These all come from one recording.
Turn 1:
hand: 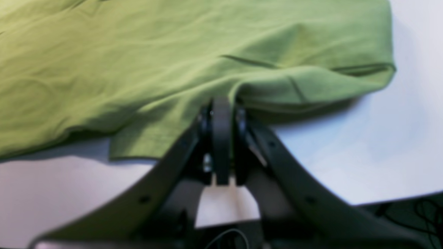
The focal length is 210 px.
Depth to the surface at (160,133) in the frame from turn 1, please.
That's 14.6 centimeters.
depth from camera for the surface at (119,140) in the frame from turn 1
Roughly 15.7 centimeters.
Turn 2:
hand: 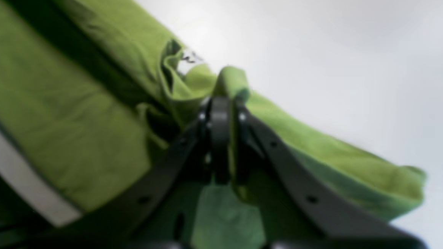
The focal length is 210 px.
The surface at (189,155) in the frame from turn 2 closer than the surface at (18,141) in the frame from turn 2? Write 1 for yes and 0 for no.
1
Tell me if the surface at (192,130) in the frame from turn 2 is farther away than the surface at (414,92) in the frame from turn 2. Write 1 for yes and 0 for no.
0
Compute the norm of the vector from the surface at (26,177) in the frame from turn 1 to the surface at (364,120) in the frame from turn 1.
I'd say 26.4 centimeters.
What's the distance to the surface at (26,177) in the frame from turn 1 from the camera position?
Depth: 17.3 centimeters.
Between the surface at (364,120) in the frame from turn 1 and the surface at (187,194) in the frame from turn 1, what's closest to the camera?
The surface at (187,194) in the frame from turn 1, I think.
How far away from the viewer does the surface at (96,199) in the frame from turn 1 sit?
Depth: 15.3 centimeters.
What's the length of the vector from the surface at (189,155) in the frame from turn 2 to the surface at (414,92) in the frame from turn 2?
Roughly 29.9 centimeters.
